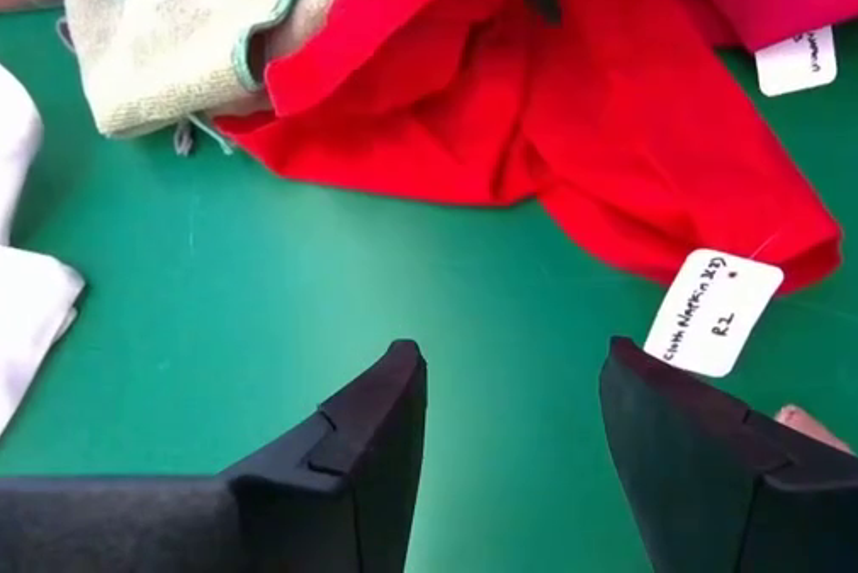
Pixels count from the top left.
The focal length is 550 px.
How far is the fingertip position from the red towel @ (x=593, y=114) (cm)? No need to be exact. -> 16 cm.
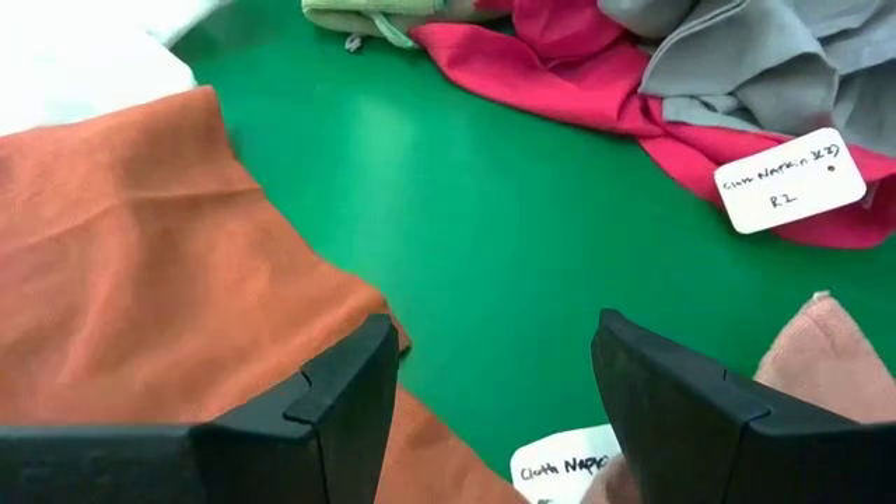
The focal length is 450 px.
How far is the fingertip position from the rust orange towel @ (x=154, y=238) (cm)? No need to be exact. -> 15 cm.
